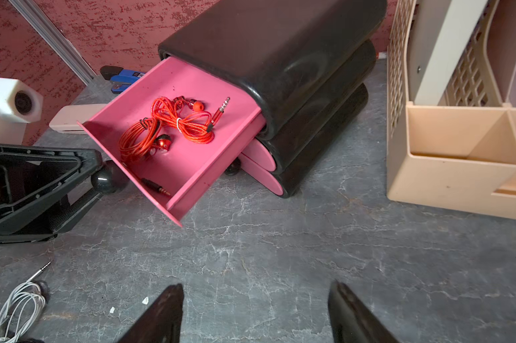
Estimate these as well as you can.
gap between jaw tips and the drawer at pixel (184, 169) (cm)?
14.9 centimetres
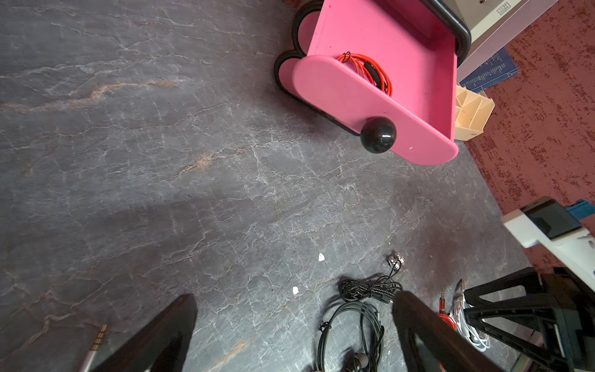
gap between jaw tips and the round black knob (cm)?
14.3 centimetres
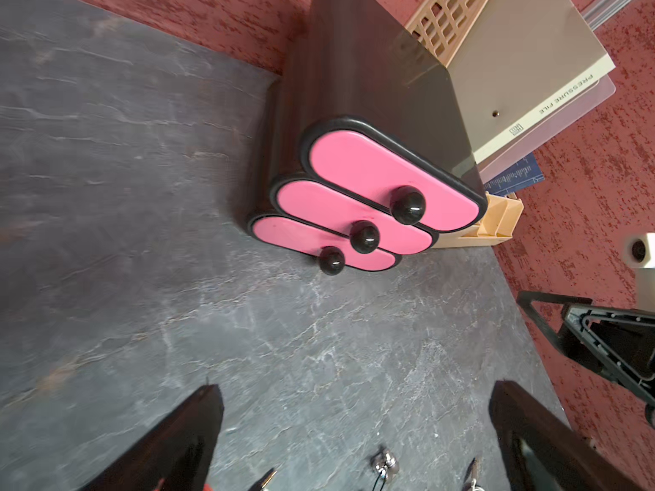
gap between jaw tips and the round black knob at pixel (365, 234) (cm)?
18.4 centimetres
